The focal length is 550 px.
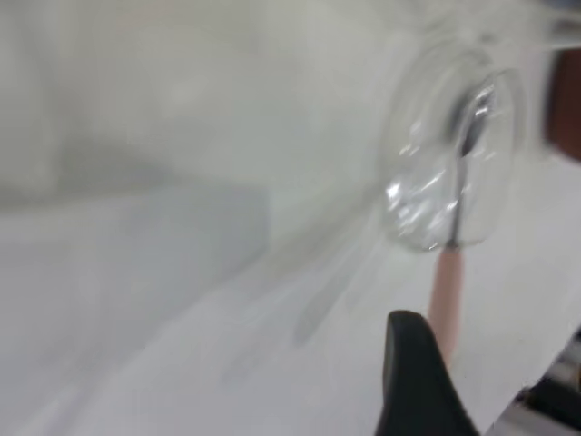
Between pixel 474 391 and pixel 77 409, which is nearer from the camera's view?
pixel 77 409

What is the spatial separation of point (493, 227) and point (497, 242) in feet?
0.06

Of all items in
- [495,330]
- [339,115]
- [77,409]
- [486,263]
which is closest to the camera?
[77,409]

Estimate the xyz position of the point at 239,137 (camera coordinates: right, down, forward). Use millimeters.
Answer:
(-15, -23, 150)

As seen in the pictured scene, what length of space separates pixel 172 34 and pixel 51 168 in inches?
1.55

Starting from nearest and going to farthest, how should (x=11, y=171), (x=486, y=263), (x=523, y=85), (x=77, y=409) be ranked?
(x=11, y=171), (x=77, y=409), (x=523, y=85), (x=486, y=263)

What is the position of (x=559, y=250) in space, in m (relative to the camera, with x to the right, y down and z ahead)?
(0.225, 0.022, 0.482)

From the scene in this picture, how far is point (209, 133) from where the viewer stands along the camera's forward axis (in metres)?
0.14

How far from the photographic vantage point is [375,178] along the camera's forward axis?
211mm

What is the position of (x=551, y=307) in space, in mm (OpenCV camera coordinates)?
(237, 78, 523)

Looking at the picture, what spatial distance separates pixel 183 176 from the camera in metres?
0.14

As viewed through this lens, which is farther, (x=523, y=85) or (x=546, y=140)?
(x=546, y=140)

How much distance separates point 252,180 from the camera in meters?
0.16

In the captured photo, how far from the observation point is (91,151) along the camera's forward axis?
4.63 inches

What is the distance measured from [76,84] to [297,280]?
10.3 cm

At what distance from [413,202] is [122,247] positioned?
0.14m

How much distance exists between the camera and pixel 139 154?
127mm

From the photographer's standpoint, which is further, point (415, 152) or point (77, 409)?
point (415, 152)

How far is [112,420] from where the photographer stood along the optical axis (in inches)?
5.78

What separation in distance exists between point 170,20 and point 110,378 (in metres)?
0.09

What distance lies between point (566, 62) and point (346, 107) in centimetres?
21.6

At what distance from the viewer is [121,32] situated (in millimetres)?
115

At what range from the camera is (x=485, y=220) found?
0.32m
